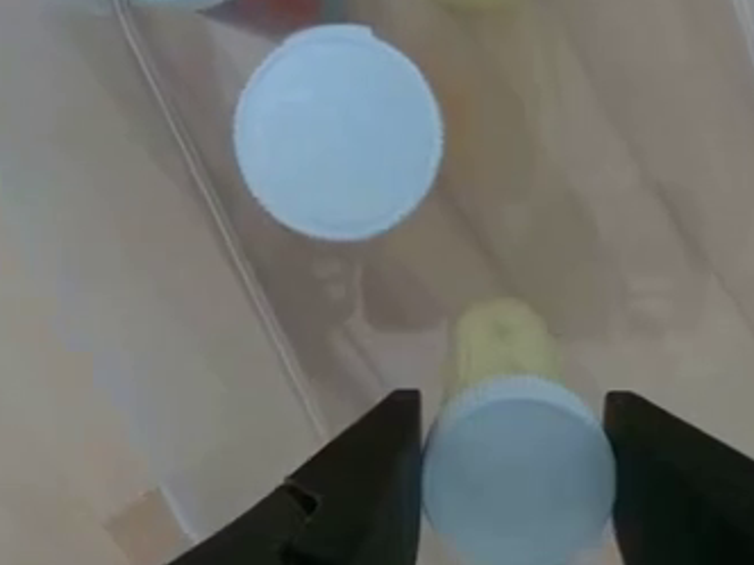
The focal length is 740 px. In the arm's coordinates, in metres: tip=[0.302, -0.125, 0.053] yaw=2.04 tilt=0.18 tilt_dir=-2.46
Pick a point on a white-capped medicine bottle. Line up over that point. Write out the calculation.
White-capped medicine bottle: at (512, 475)
Where the gripper would land: (522, 417)
Error right in the image ≈ -0.002 m
Error up in the image ≈ -0.004 m
Image right, in the arm's axes = (cos(yaw), sin(yaw)) = (cos(2.04), sin(2.04)) = (-0.452, 0.892)
Image up, in the arm's axes = (-sin(yaw), cos(yaw)) = (-0.892, -0.452)
Move = error right × image right + error up × image up = -0.002 × (-0.452, 0.892) + (-0.004) × (-0.892, -0.452) = (0.004, 0.000) m
Goal = tip + move = (0.302, -0.125) + (0.004, 0.000) = (0.306, -0.125) m
Length of the move = √(0.004² + 0.000²) = 0.004 m
Lined up already (within 0.02 m)? 0.004 < 0.02, so yes
